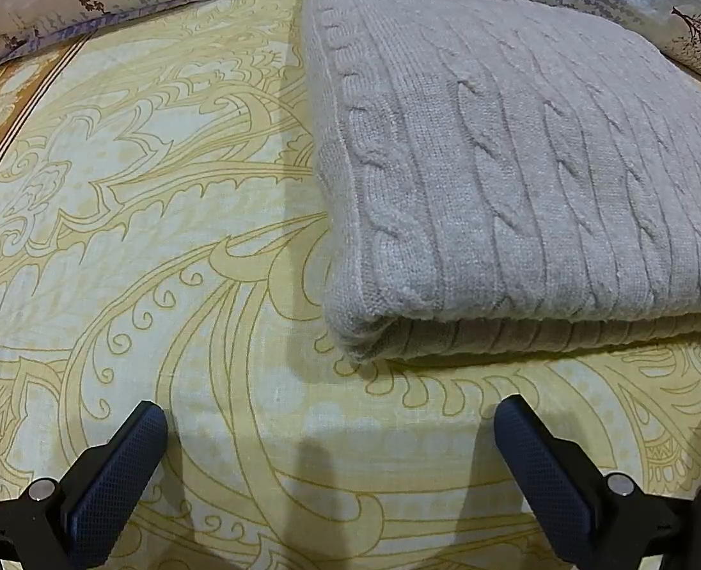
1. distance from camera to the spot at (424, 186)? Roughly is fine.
about 3 inches
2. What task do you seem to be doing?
Folding or handling knitwear
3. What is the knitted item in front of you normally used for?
Keeping someone warm
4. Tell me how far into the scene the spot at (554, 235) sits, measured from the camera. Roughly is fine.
about 3 inches
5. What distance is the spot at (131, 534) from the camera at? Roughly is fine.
about 4 inches
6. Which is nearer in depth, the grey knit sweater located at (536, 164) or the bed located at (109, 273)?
the grey knit sweater
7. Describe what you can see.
A folded light grey cable-knit item lies on a yellow and white patterned cloth, with two dark gripper fingers at the bottom of the view and bits of other patterned fabric at the top.
